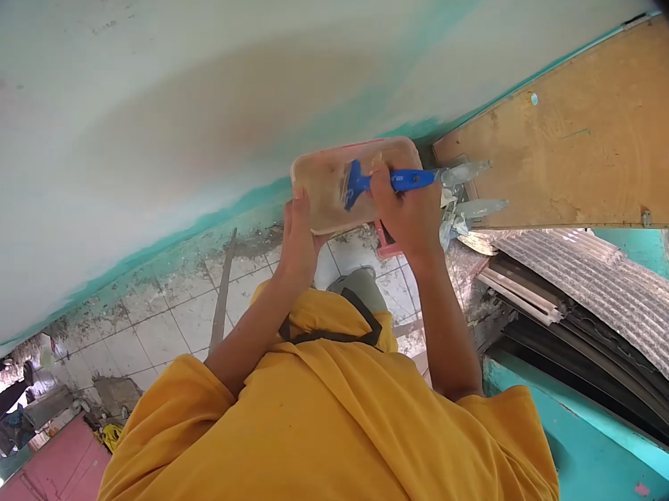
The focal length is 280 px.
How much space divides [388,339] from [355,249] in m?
0.893

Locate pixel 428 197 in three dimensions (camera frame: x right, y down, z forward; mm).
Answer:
(105, -60, 289)

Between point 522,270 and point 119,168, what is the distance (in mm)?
1752

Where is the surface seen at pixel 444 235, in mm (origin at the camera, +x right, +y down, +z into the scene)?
(381, -54, 899)

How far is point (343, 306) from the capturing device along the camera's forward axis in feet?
1.700

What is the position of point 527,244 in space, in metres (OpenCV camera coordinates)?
(1.145, -0.047, 1.338)

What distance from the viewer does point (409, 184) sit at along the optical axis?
27.8 cm

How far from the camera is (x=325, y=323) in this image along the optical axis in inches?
17.43

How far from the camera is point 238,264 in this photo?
1.286 m

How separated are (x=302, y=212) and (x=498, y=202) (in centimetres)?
66.0

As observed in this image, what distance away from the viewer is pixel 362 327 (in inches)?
18.08

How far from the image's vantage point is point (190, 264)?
124.9 cm

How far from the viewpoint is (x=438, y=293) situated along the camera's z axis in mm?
319

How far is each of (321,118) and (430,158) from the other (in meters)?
1.039

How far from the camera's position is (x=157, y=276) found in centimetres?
122.6

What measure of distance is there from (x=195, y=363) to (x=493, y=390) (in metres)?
1.845

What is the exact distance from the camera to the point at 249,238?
4.229 feet
